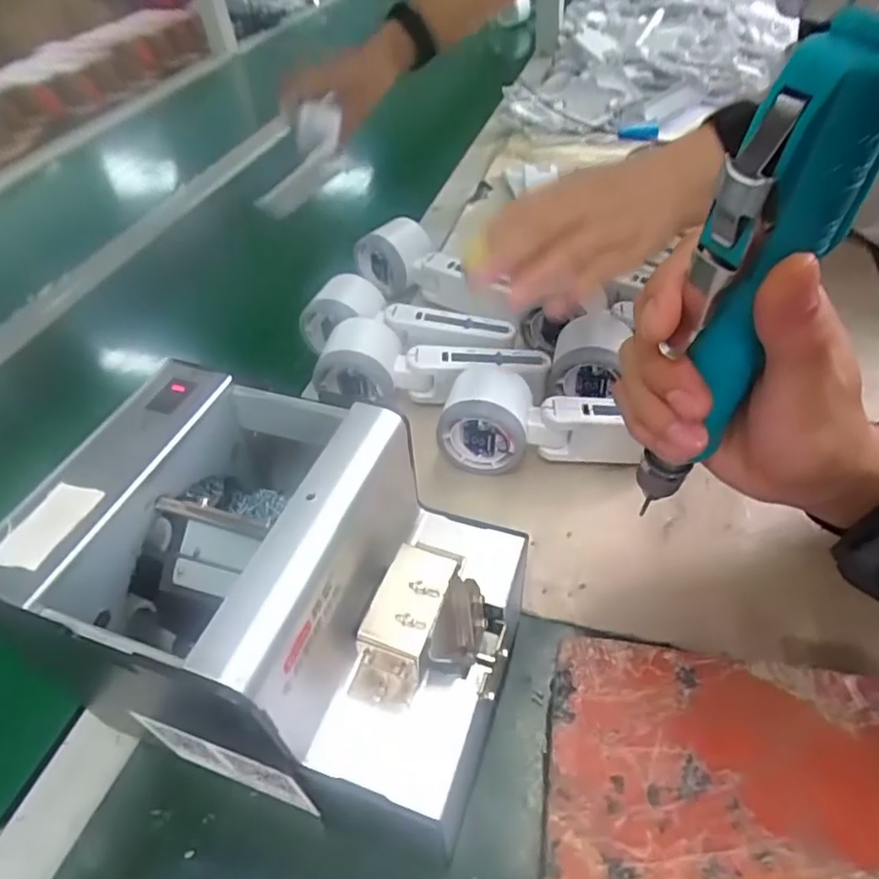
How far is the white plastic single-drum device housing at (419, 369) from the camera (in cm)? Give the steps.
Opposite edges: (320, 354), (542, 398)
True size: about 16.7 cm
Size in pixels = sqrt((542 - 320)^2 + (398 - 354)^2) = 226 px
Focal length: about 600 px
Depth = focal length * true size / size in pixels = 600 * 16.7 / 226 = 44.3 cm
